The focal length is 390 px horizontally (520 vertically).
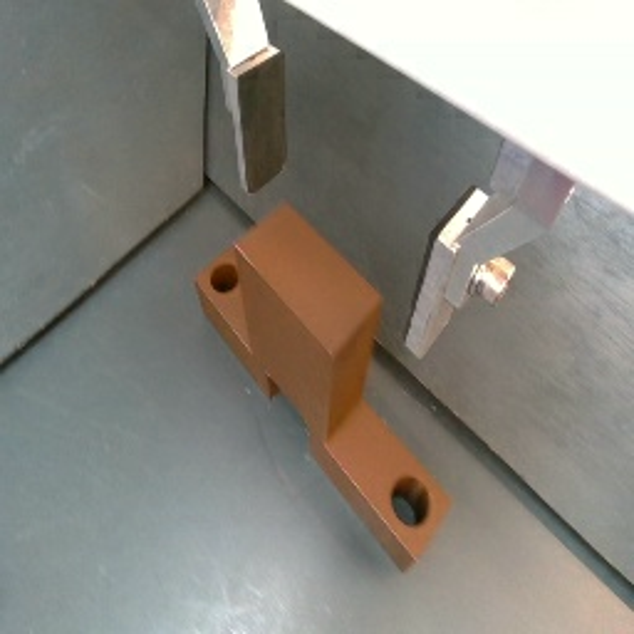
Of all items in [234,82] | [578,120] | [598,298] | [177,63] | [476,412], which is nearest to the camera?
[578,120]

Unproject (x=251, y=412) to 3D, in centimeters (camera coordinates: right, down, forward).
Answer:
(-3.7, 4.4, 24.6)

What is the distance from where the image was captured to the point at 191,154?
0.317 meters

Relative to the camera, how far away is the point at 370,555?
21.1 cm

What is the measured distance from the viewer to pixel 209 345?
267mm

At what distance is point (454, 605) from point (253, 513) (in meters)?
0.113

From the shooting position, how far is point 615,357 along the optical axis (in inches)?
7.76

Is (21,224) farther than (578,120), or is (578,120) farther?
(21,224)

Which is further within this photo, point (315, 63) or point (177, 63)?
point (177, 63)

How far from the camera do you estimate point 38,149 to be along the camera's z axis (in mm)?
257

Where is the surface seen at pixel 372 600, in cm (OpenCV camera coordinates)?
(3.3, 11.0, 20.1)

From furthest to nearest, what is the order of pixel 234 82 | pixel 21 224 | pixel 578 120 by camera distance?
1. pixel 21 224
2. pixel 234 82
3. pixel 578 120

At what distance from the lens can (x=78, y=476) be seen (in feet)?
0.748

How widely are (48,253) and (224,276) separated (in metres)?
0.122

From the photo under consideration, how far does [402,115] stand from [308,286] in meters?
0.131

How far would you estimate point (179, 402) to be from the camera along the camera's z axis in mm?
249

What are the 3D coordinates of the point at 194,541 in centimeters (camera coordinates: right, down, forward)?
(-6.4, 9.2, 21.3)

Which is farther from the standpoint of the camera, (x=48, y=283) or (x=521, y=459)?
(x=48, y=283)

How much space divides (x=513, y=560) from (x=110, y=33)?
1.202 feet

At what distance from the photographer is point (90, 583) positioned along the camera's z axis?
0.204m

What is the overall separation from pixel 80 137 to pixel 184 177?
75 mm

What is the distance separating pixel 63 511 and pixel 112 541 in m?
0.034

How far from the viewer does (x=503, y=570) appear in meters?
0.207
